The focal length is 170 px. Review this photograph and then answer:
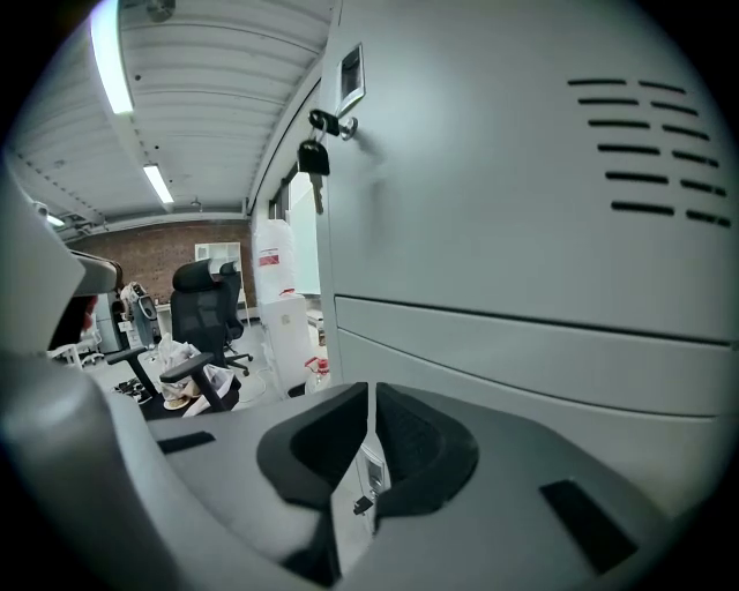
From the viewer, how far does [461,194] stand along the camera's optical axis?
0.066 meters

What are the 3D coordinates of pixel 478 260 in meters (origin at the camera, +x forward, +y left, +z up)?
(0.067, -0.045, 0.015)

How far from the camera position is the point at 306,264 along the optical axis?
6.766 feet

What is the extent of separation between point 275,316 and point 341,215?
1118 mm

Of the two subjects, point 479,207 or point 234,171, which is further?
point 234,171

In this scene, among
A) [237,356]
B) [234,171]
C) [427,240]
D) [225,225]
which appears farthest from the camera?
[225,225]

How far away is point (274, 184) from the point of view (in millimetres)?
2442

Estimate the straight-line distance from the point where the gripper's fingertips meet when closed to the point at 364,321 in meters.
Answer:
0.041

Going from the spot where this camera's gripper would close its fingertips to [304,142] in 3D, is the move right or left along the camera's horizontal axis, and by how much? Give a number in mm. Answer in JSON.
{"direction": "left", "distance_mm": 37}

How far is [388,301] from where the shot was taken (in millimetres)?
110

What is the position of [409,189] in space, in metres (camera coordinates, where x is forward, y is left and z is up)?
(0.085, -0.020, 0.058)

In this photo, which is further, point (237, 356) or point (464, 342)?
point (237, 356)

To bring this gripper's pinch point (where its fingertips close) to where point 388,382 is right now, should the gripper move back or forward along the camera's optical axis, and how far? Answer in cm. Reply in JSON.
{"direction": "forward", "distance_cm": 1.9}

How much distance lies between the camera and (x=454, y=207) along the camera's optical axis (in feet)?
0.229

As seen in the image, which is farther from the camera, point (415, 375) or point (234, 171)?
point (234, 171)

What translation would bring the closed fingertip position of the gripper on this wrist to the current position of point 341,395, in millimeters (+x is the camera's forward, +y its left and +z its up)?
(-14, 11, -5)

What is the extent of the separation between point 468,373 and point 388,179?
116mm

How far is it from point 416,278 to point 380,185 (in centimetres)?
6.4

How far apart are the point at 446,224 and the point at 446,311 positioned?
41mm

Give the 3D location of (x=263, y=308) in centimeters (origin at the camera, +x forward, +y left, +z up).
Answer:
(101.7, 69.3, -7.8)

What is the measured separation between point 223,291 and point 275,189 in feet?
9.310

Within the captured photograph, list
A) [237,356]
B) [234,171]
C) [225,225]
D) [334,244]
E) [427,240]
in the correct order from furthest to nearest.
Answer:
[225,225] → [234,171] → [237,356] → [334,244] → [427,240]

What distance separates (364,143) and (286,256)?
1.142 meters

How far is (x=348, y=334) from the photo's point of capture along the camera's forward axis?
0.149 metres

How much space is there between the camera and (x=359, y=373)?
0.491ft

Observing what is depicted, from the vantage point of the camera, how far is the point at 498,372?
0.064 m

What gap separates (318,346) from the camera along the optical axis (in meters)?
1.486
